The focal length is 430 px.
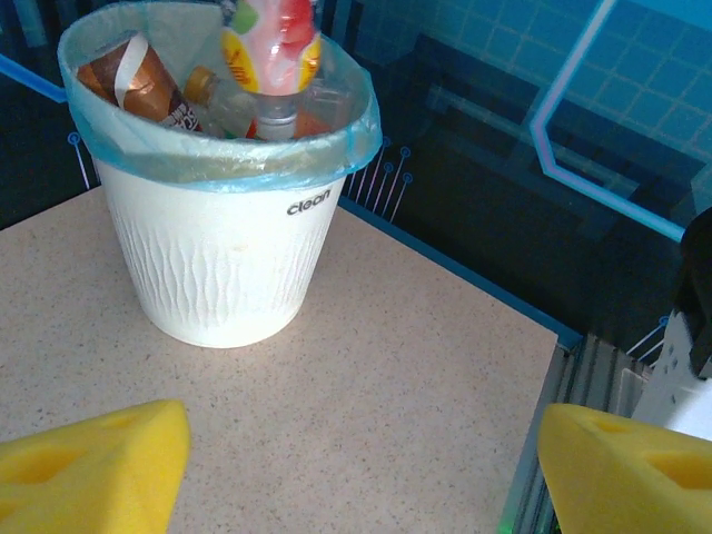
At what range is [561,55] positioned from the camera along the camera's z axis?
0.50m

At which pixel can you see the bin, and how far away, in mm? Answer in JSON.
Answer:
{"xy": [223, 246], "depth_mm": 380}

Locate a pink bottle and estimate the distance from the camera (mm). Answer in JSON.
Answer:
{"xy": [273, 50], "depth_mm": 287}

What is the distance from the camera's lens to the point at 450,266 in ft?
2.37

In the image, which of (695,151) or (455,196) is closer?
(695,151)

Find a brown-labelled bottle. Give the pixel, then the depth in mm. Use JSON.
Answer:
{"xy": [128, 78], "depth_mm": 309}

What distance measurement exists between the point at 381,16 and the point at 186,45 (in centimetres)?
27.0

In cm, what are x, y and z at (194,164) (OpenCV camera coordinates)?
(-11.3, -7.1, 30.1)

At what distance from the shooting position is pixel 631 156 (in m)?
0.52

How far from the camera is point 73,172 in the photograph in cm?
61.7

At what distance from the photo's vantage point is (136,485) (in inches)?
2.91

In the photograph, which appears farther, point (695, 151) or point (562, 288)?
point (562, 288)

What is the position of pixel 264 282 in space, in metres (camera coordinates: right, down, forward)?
(-0.094, 0.016, 0.445)

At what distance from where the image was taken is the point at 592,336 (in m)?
0.68

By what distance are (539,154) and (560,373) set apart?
1.044ft

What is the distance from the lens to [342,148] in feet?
1.15

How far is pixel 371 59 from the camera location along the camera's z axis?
62.7cm

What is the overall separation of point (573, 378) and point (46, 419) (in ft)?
2.15

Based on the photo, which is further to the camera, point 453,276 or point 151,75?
point 453,276

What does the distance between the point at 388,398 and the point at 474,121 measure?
38.8cm
